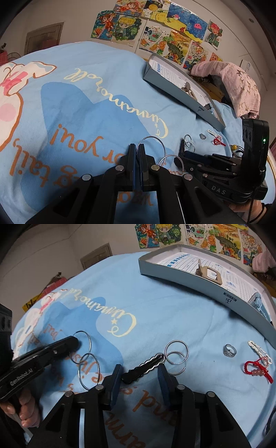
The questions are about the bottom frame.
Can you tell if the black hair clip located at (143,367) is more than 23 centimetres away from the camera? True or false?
False
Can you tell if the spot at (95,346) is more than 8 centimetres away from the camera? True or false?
True
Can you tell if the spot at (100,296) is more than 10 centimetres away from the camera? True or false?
True
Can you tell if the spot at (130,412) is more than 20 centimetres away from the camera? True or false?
False
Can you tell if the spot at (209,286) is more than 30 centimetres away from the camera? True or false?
False
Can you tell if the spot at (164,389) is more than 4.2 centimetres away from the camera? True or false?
True
